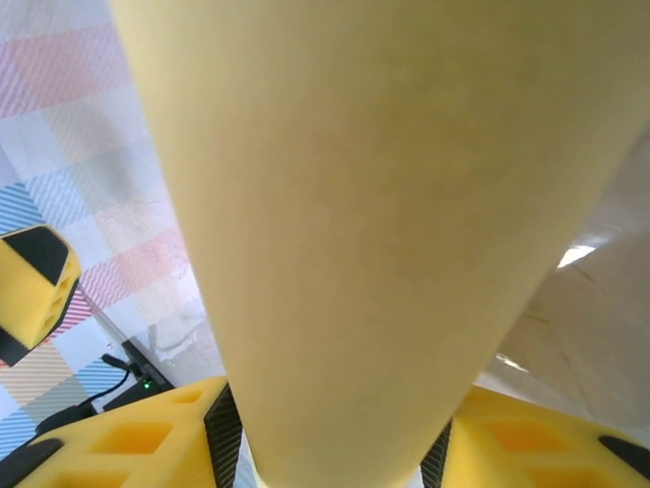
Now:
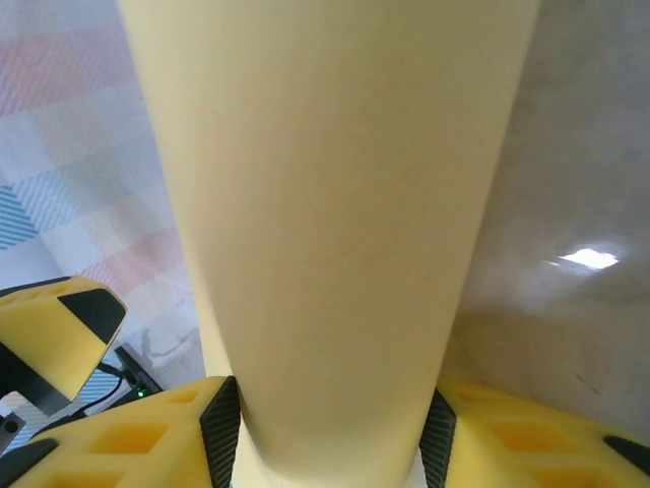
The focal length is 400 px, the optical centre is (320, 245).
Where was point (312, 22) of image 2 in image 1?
out of view
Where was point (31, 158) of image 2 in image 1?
[44, 155]
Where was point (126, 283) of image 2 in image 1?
[134, 276]
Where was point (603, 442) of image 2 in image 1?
on the gripper
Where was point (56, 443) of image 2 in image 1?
on the gripper
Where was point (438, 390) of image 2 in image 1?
on the gripper
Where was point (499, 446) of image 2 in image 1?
on the gripper
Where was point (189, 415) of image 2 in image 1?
on the gripper
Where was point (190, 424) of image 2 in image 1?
on the gripper
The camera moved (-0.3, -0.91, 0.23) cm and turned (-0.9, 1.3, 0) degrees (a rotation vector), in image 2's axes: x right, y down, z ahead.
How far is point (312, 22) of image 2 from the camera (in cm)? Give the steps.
Same point in image 1: out of view, so can't triangulate
Depth ≈ 4.0 cm
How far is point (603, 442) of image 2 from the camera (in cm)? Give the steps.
Same point in image 1: it moves with the camera, so can't triangulate
Depth ≈ 6.0 cm
